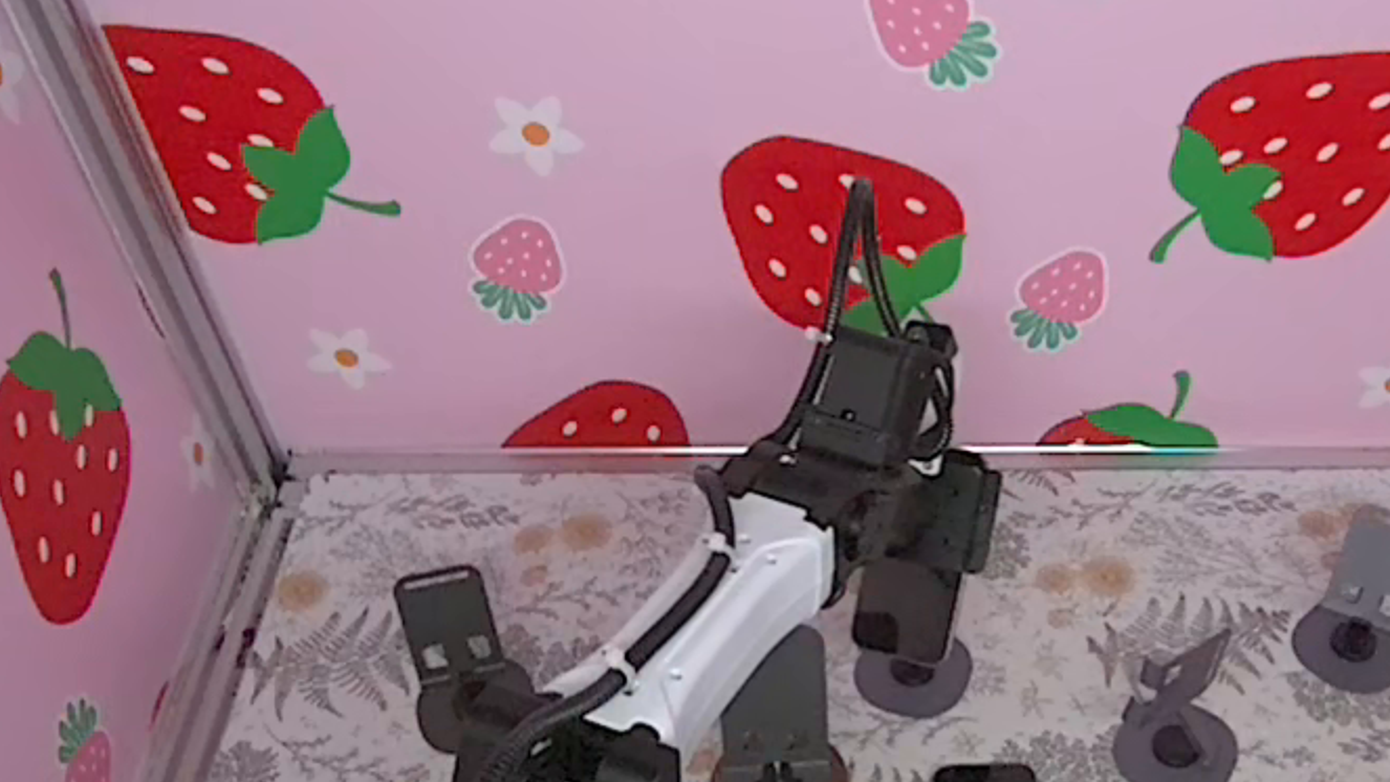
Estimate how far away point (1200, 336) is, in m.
1.170
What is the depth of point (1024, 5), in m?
0.978
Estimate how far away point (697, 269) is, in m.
1.133
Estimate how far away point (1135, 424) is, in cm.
124.6
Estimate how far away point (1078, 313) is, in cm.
117.3
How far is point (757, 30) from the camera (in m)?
0.986
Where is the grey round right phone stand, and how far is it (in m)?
(1357, 634), 1.104 m
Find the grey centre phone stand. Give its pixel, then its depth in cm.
(1168, 741), 104.3 cm
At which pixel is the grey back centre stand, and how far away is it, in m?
(934, 682), 1.106 m
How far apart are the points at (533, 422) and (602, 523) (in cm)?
11.9
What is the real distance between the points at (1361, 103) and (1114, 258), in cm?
20.0
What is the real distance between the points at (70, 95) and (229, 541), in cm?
38.4
